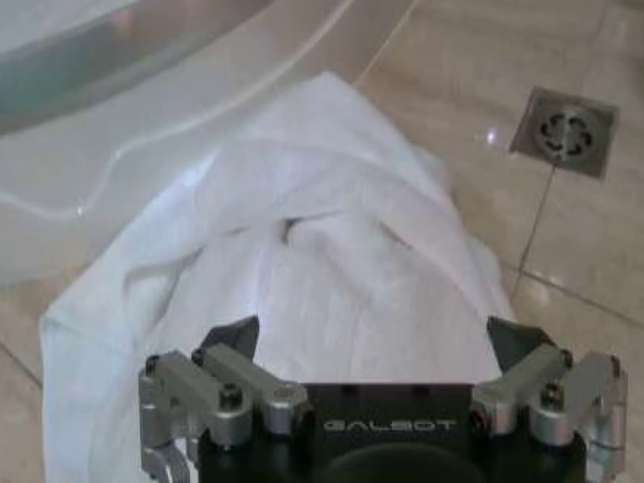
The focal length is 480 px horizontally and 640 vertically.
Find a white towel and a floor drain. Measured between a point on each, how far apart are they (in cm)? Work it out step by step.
White towel: at (317, 224), depth: about 37.8 cm
Floor drain: at (566, 131), depth: about 57.7 cm
Offset in the image plane: about 29.6 cm
Depth offset = 57.7 - 37.8 = 19.9 cm
Straight-line distance = sqrt(offset in the image plane^2 + depth offset^2) = sqrt(29.6^2 + 19.9^2) = 35.7 cm
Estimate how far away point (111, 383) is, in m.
0.416
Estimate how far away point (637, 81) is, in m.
0.604
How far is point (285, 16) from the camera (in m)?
0.560
